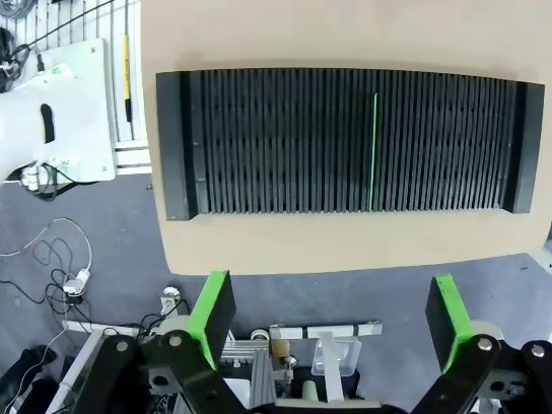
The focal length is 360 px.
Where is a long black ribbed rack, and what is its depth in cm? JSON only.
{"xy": [264, 143], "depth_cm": 42.7}
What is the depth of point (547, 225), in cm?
51.8
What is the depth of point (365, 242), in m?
0.492
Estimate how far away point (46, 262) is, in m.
1.440
